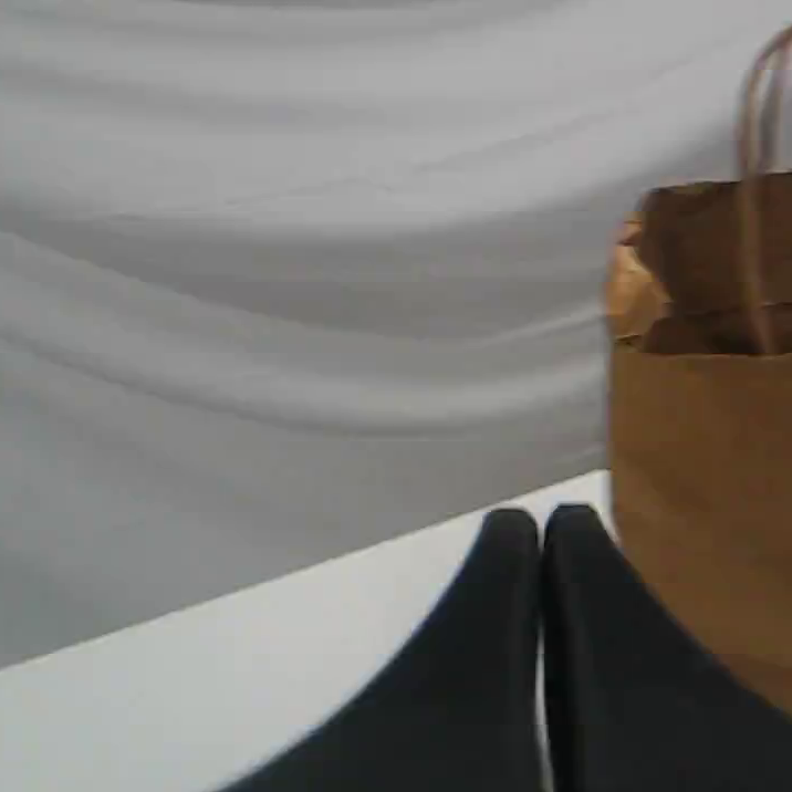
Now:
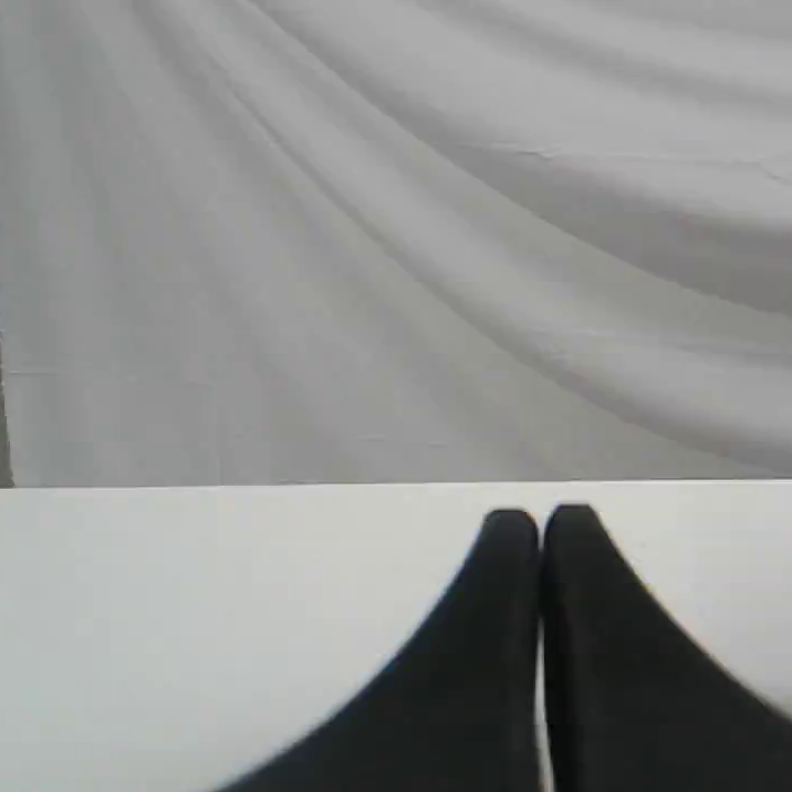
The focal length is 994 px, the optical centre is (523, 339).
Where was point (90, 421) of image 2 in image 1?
out of view
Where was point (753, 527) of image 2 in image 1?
[432, 578]
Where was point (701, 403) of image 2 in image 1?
[377, 413]
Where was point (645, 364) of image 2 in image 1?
[313, 393]
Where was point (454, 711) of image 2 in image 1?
on the gripper
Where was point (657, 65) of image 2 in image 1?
[244, 103]
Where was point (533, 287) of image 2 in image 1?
[177, 349]
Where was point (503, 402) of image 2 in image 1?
[177, 469]
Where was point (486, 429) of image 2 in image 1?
[166, 502]
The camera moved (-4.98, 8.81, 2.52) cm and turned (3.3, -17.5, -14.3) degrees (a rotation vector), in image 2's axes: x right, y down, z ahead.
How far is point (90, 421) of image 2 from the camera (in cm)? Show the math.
In image 1: out of view, so can't triangulate
Depth by eye ≈ 113.1 cm
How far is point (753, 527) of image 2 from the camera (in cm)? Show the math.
In image 1: (432, 578)
Lens distortion: small
Corrected for the turn = (432, 578) rotated by (-3.3, 17.5, 14.3) degrees = (671, 650)
Parallax in y = 650 - 527 = 123 px
Pixels from centre = 650 - 339 = 311 px
Depth = (focal length · move down - pixels from centre · move ahead) / parallax = (994 · 8.81 - 311 · 2.52) / 123 = (8757.14 - 783.72) / 123 = 7973.42 / 123 = 64.8 cm
